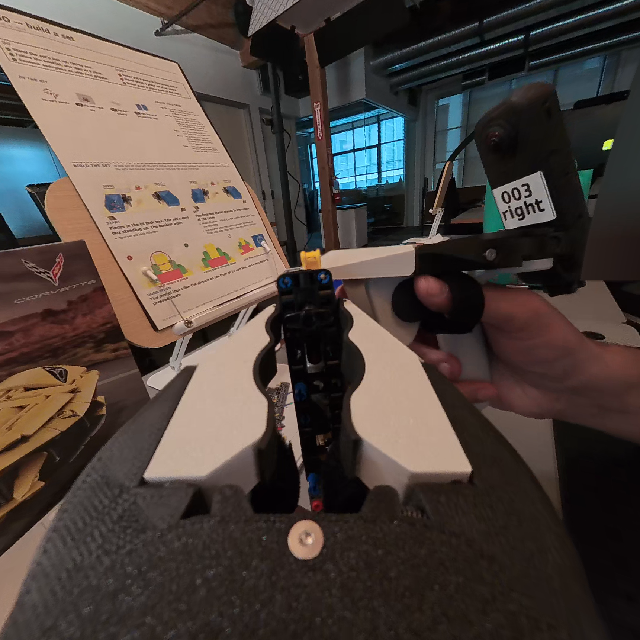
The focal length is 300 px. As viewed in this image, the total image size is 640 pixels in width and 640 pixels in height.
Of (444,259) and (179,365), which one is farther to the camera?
(179,365)

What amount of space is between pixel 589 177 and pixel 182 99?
132.4 cm

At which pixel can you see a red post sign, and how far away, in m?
(317, 121), 4.250 m

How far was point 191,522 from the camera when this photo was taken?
0.050 meters

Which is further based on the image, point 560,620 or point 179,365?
point 179,365

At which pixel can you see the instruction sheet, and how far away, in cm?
(130, 159), 43.4 cm

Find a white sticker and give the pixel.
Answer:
[522, 202]

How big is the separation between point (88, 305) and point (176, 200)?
0.229 m

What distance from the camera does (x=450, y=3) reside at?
14.105 ft

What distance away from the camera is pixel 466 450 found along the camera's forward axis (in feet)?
0.223

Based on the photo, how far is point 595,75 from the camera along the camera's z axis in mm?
4888

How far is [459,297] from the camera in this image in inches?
6.28

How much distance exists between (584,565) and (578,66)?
738.5 cm

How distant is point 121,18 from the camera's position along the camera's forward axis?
3212 millimetres

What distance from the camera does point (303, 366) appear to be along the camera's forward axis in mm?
132

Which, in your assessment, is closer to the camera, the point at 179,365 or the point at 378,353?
the point at 378,353

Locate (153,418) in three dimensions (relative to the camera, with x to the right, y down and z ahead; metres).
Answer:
(-0.042, 0.025, 0.074)

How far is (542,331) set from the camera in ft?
0.577

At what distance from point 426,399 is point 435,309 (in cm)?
9.2

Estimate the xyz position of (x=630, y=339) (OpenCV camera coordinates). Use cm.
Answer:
(51.8, 3.4, 51.2)
